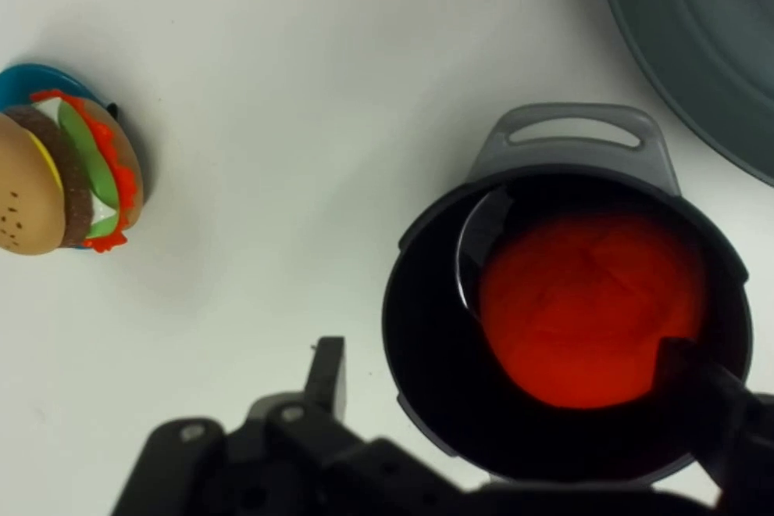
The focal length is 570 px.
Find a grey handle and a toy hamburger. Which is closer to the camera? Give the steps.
Grey handle: at (639, 161), depth ≈ 16.3 cm
Toy hamburger: at (45, 170), depth ≈ 24.0 cm
Compare the depths: 16.3 < 24.0
Closer to the camera: grey handle
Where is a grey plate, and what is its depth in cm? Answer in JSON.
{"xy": [764, 67], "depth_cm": 19.9}
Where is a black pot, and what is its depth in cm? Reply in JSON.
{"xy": [528, 440], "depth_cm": 21.3}
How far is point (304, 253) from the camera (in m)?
0.29
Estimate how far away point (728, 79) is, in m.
0.20
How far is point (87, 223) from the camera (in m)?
0.26
